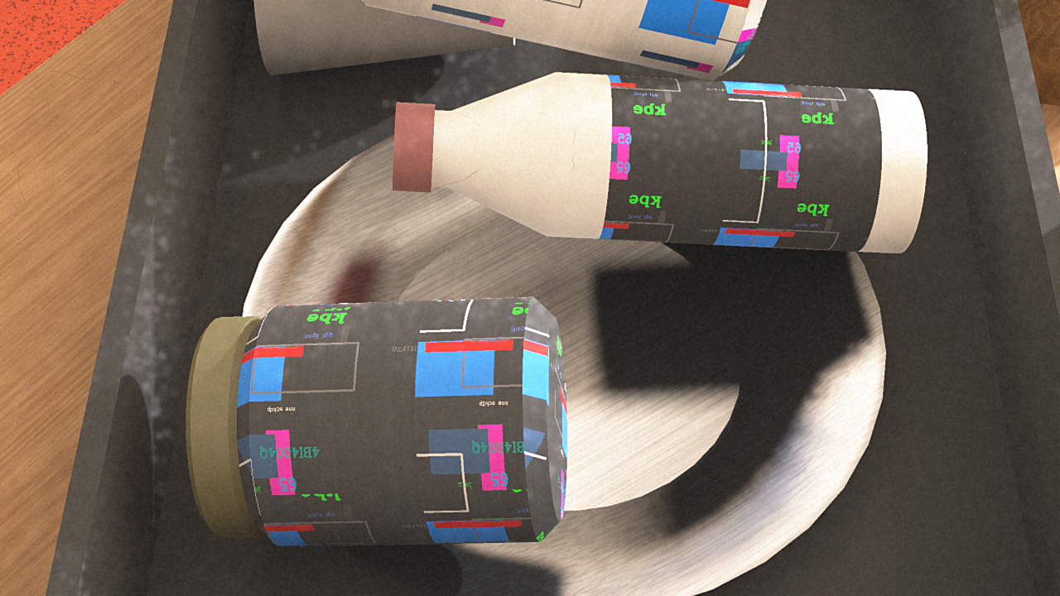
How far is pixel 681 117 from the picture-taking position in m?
0.572

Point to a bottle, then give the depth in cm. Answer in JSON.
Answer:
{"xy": [680, 161], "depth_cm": 56.9}

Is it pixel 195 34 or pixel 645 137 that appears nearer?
pixel 645 137

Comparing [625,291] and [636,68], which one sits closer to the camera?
[625,291]

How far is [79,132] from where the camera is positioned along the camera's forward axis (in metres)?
0.684

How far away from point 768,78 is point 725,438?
17.7 cm

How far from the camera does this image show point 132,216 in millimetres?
558

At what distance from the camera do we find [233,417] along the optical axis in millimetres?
497

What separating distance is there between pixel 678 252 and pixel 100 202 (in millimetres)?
220

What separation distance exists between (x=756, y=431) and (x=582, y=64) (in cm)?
19.0

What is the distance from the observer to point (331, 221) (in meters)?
0.630

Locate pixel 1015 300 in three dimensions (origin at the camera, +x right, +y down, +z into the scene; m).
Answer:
(0.162, 0.001, 0.582)

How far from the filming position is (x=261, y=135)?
679mm

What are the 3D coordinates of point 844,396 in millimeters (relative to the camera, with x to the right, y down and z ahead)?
(105, 33, 581)

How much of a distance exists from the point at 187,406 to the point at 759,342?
0.685 feet

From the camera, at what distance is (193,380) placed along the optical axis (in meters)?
0.501

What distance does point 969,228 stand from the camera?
647 millimetres
